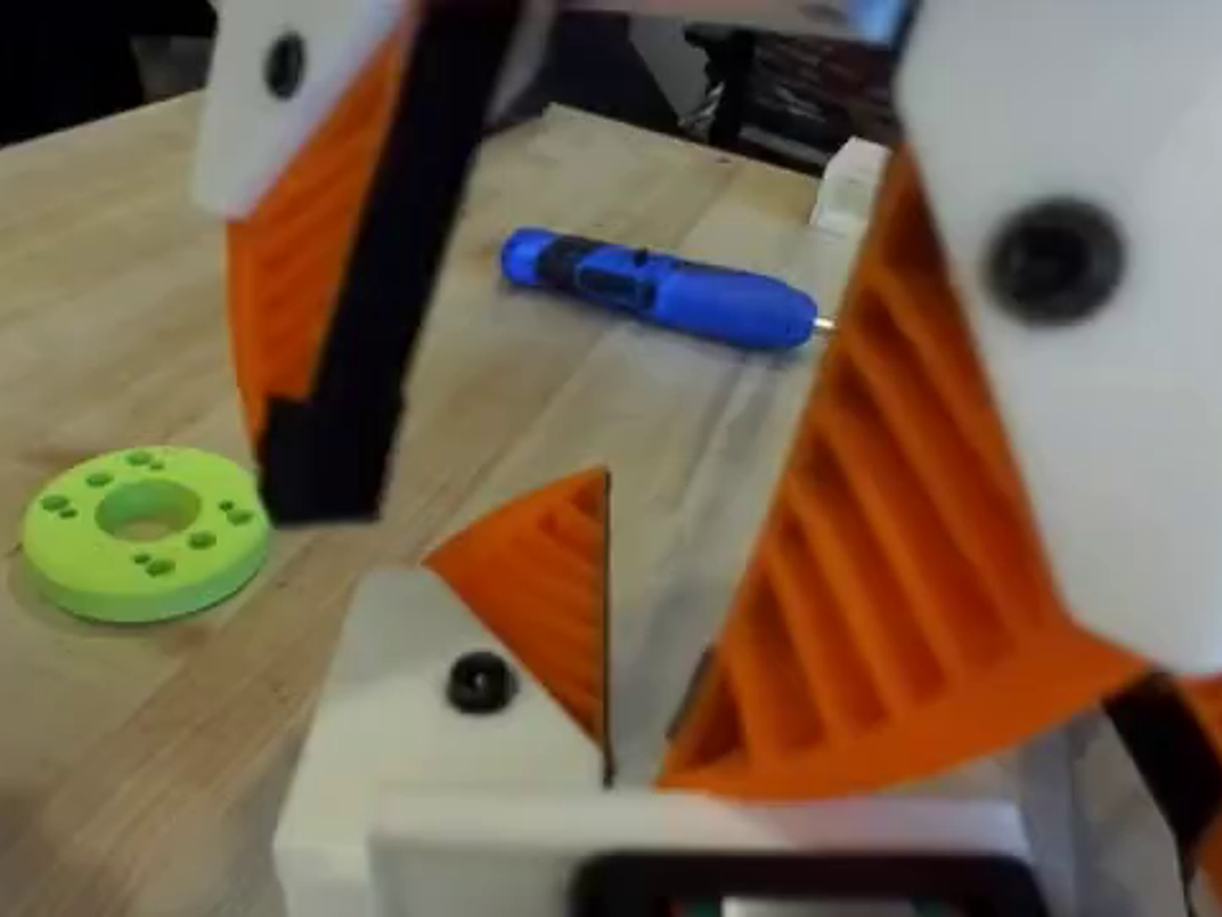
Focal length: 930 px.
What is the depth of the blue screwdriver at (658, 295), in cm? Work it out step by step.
True size ≈ 4.5 cm
Opposite edges: (653, 325), (667, 256)
Size in the image = √((667 - 653)² + (325 - 256)²) = 70 px
Distance = focal length × true size / size in the image = 930 × 4.5 / 70 = 59.8 cm
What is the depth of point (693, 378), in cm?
57.6
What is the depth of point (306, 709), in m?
0.340
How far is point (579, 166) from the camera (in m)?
0.845
